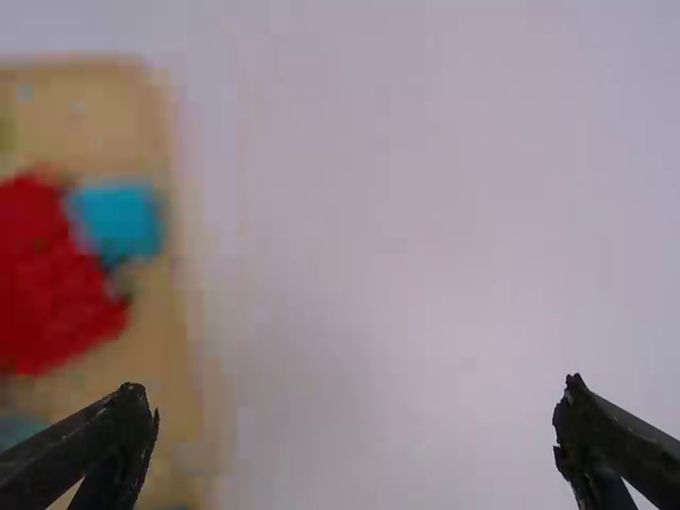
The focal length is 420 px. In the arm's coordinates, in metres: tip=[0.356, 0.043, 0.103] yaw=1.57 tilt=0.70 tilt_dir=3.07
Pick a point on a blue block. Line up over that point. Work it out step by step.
Blue block: at (117, 222)
Where the gripper would land: (336, 382)
Gap right in the picture ≈ -0.113 m
Gap up in the picture ≈ 0.080 m
Picture right, in the arm's axes = (cos(yaw), sin(yaw)) = (cos(1.57), sin(1.57)) = (0.001, 1.000)
Picture up, in the arm's axes = (-sin(yaw), cos(yaw)) = (-1.000, 0.001)
Move = gap right × picture right + gap up × picture up = -0.113 × (0.001, 1.000) + 0.080 × (-1.000, 0.001) = (-0.080, -0.113) m
New position = tip + move = (0.356, 0.043) + (-0.080, -0.113) = (0.276, -0.070) m
Length of the move = √((-0.080)² + (-0.113)²) = 0.138 m
Lined up before the move (within 0.02 m)? 0.138 ≥ 0.02, so no
